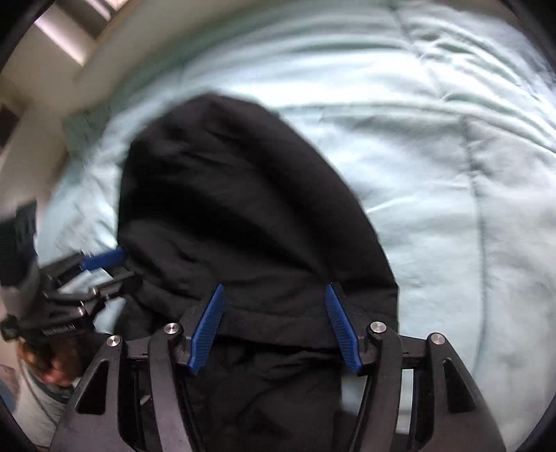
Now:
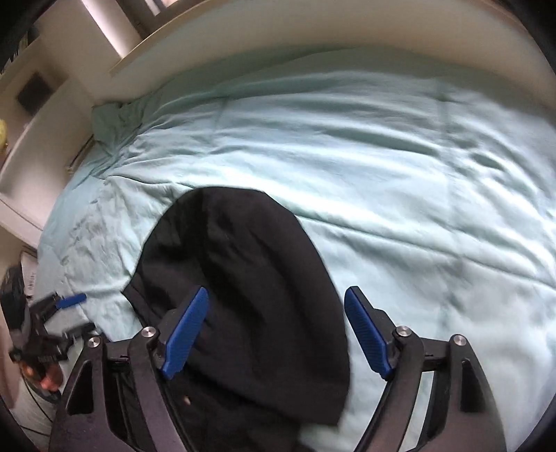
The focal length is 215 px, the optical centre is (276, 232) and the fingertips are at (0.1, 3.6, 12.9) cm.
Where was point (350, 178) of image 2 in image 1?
[320, 76]
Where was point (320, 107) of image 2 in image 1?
[277, 36]
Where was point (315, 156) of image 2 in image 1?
[280, 71]
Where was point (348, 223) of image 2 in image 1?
[327, 104]
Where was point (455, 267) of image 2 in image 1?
[461, 127]
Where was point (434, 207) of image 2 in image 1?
[417, 82]
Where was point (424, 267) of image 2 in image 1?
[427, 130]
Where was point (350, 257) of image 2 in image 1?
[337, 136]
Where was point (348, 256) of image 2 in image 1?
[334, 136]
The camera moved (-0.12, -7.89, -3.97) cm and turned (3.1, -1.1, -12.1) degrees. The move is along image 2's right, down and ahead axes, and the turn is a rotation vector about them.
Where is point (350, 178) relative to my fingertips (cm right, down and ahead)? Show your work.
Same point in image 1: (320, 76)
Lens distortion: too large to triangulate
Depth ≈ 22.0 cm
Right of the camera ≈ 8.0 cm
Down from the camera ≈ -5.9 cm
From the fingertips = (right, down, depth) − fingertips = (8.0, -5.9, 22.0) − (0.1, 3.6, 12.9) = (7.9, -9.5, 9.1) cm
Is that point where the fingertips would close? no
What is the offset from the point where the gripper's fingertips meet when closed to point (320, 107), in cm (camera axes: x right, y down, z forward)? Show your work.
Same point in image 1: (277, 36)
Lens distortion: too large to triangulate
Depth ≈ 25.5 cm
Right of the camera ≈ 6.1 cm
Down from the camera ≈ -17.1 cm
From the fingertips = (right, down, depth) − fingertips = (6.1, -17.1, 25.5) − (0.1, 3.6, 12.9) = (6.0, -20.7, 12.6) cm
Is that point where the fingertips would close? no
